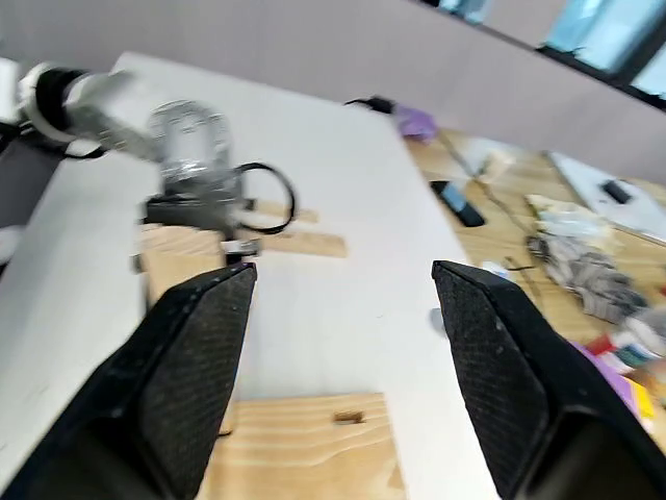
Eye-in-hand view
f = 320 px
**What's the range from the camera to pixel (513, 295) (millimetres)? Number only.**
69

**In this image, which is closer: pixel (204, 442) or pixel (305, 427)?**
pixel (204, 442)

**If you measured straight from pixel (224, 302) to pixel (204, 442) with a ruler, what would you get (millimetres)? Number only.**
31

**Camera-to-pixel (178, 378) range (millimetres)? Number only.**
60

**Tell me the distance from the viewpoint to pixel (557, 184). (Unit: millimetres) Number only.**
1119

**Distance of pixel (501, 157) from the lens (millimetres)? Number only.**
919

